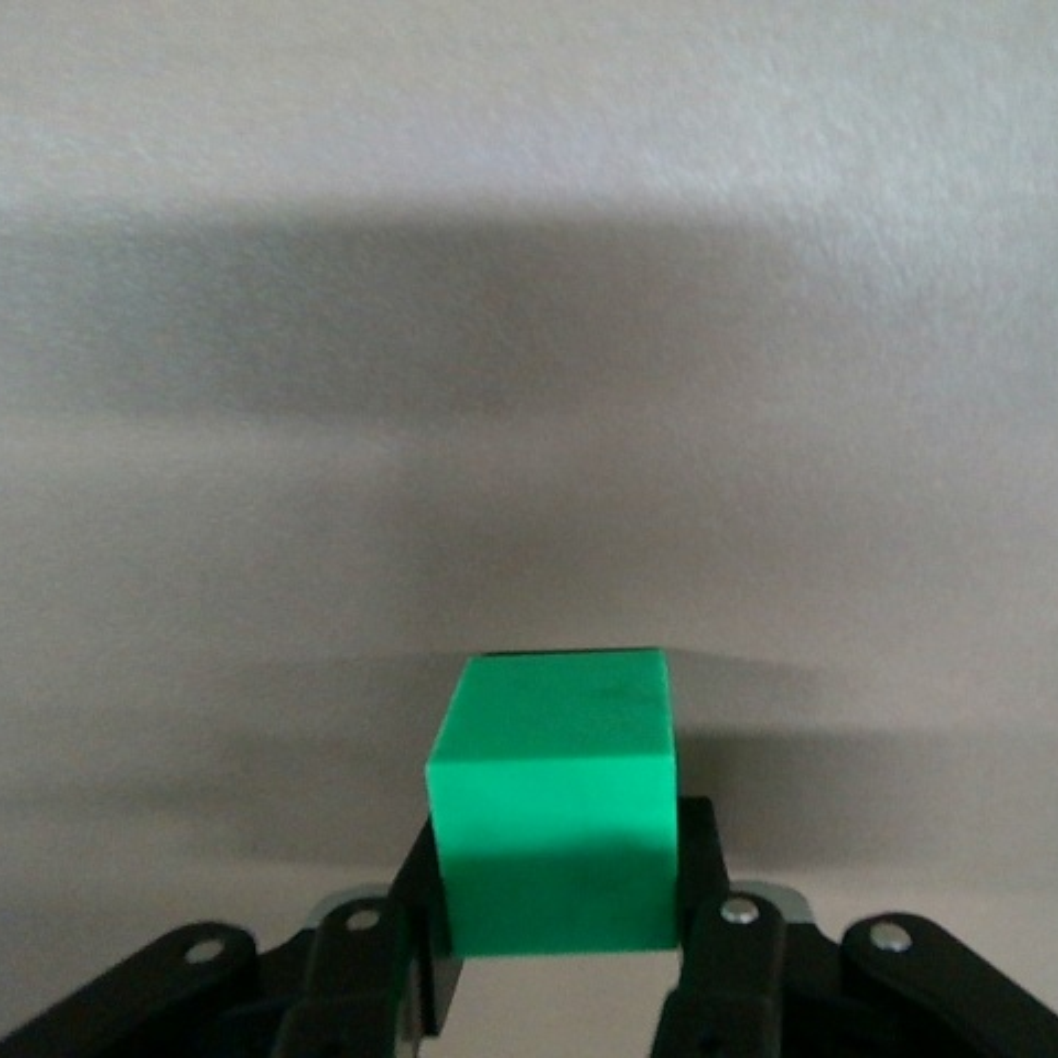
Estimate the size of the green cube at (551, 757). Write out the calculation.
Real size ≈ 4.7 cm
Opposite edges: (548, 652), (557, 950)
Apparent size = √((557 − 548)² + (950 − 652)²) = 298 px
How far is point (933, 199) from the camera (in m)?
0.13
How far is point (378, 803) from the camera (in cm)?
16.1
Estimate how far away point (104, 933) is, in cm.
17.3
